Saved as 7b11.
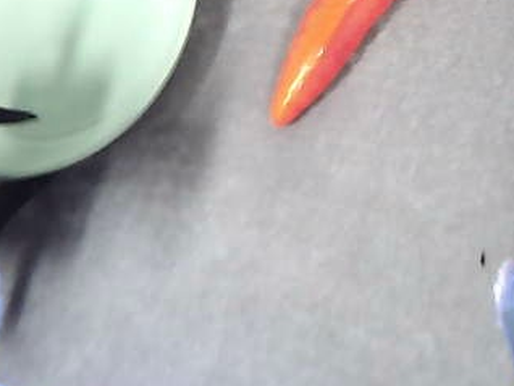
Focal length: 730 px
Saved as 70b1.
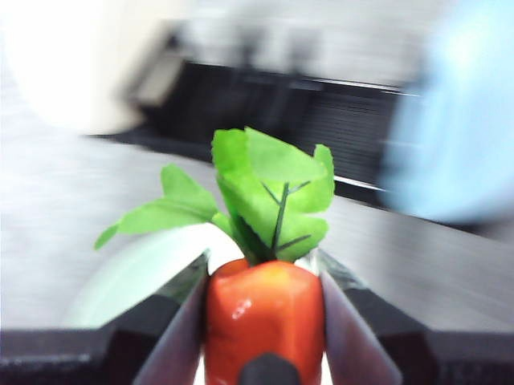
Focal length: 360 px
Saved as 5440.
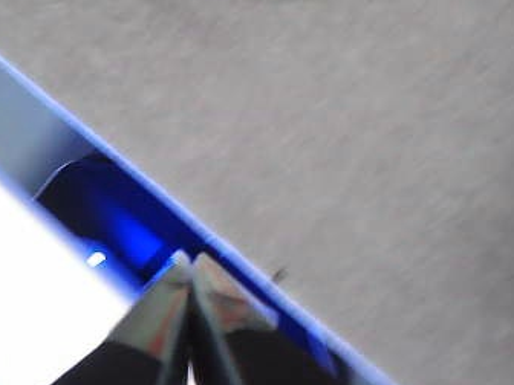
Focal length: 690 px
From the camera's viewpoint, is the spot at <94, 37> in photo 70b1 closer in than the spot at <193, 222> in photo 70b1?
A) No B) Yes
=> A
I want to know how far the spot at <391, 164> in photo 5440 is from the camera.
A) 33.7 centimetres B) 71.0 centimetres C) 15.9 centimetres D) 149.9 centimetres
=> A
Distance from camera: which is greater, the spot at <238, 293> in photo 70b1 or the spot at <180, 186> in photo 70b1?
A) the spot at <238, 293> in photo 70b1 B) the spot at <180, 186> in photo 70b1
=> B
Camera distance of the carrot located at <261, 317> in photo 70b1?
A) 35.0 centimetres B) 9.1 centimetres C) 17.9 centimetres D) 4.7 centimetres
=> B
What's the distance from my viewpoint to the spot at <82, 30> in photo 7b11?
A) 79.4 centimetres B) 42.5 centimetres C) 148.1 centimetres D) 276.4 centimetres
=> B
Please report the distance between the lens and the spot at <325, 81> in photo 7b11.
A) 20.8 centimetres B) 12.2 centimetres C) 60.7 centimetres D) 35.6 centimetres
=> D
